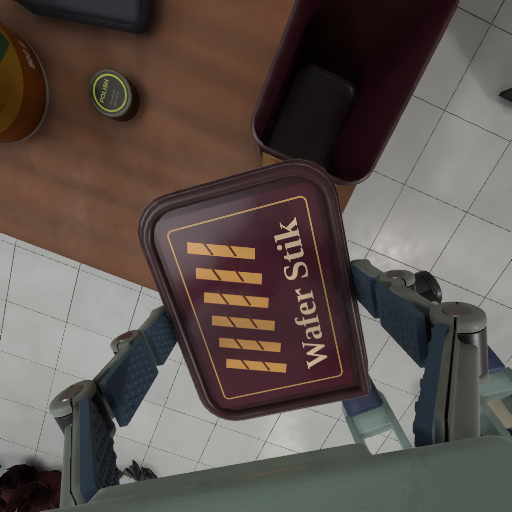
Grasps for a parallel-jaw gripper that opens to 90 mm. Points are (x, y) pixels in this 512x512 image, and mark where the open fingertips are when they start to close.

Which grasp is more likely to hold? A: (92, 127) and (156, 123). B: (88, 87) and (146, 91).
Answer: B

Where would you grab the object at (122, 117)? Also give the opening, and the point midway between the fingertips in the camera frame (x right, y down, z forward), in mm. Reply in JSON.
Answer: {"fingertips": [[106, 126], [129, 69]], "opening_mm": 76, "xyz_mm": [-177, -202, 327]}

